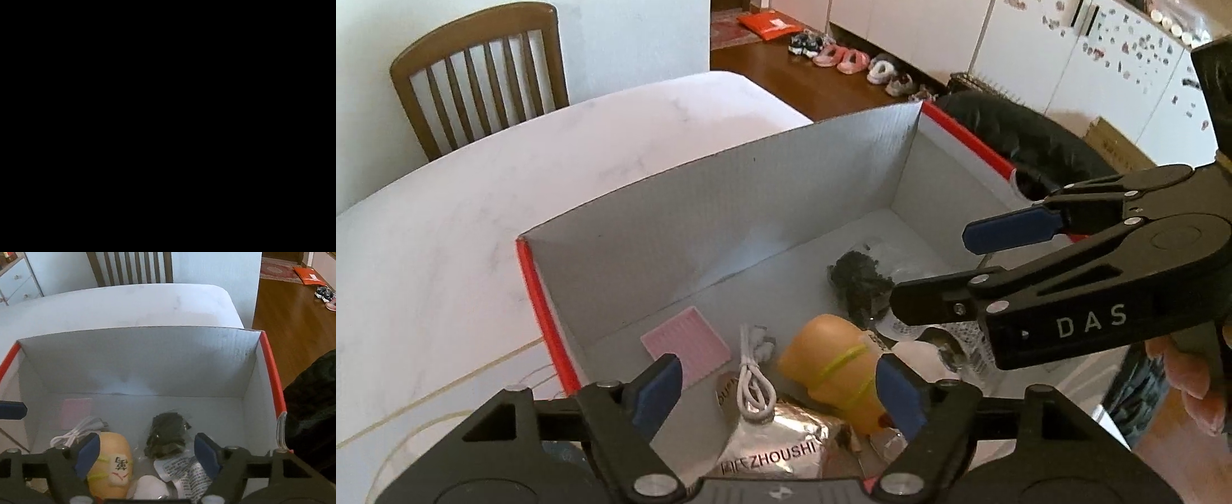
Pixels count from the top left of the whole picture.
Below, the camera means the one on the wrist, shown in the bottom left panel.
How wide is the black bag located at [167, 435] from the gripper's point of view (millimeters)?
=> 40 mm.
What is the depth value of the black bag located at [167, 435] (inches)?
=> 9.1 in.
